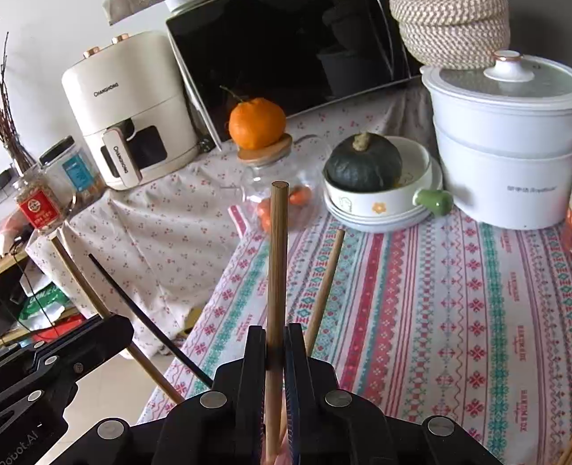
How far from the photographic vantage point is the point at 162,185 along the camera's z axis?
0.616 meters

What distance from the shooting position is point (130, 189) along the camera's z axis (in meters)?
0.626

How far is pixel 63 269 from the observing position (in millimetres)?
631

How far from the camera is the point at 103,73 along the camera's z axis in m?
0.479

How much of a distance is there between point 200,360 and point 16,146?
0.795m

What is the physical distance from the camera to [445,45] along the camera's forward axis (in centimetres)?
32.3

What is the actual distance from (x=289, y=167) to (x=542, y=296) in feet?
1.239

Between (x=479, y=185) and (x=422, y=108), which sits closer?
(x=479, y=185)

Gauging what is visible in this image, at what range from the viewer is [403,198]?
1.247 ft

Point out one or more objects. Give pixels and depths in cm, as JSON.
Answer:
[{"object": "white pot", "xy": [508, 146], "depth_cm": 27.9}, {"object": "green squash", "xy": [364, 163], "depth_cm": 40.0}, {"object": "darker wooden chopstick", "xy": [277, 257], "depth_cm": 11.8}, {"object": "patterned tablecloth", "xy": [450, 301], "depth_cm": 31.7}]

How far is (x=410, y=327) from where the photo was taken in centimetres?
31.1

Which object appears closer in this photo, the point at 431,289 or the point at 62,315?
the point at 431,289

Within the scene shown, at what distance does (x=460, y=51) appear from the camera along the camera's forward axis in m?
0.317

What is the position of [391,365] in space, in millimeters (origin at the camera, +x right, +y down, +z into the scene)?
(103, 128, 287)

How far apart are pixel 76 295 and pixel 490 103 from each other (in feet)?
2.834

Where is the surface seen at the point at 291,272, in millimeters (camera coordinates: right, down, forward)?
(7, 53, 426)

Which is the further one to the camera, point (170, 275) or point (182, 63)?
point (170, 275)

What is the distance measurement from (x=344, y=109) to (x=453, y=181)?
0.292m
